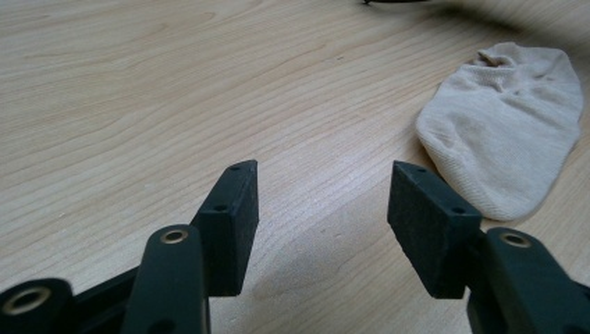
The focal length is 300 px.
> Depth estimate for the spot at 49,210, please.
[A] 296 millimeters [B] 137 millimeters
B
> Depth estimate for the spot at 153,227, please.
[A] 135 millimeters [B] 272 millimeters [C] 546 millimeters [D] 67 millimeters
A
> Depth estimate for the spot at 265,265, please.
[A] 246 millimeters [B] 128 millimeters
B
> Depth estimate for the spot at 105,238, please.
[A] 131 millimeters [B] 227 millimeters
A
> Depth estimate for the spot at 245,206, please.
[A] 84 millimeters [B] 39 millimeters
A
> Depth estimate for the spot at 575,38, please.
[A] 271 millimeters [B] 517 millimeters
A
